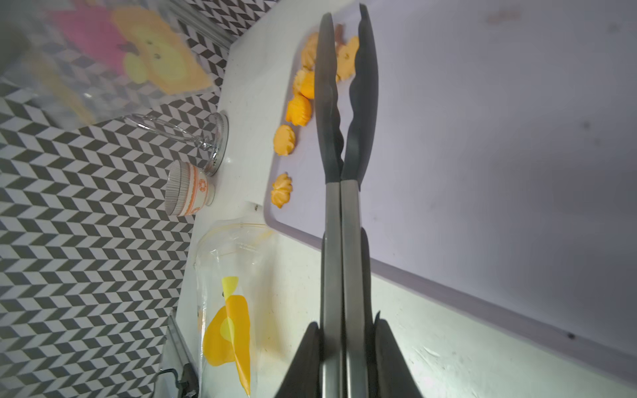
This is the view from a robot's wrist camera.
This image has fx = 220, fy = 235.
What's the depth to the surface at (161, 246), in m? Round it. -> approximately 0.58m
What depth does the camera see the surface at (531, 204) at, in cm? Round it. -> approximately 13cm
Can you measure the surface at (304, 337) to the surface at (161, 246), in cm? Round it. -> approximately 66cm
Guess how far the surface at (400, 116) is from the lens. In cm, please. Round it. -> approximately 20cm
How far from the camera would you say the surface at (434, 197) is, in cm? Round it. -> approximately 17cm
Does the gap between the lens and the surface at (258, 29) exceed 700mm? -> no
